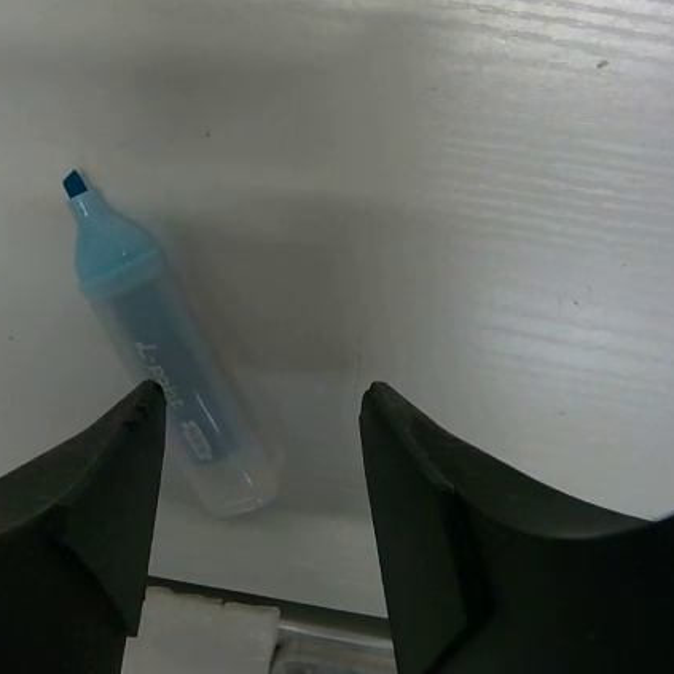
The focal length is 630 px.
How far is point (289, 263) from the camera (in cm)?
15.7
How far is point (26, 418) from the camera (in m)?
0.19
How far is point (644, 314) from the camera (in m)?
0.15
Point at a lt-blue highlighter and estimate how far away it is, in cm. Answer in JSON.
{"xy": [126, 282], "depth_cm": 15.9}
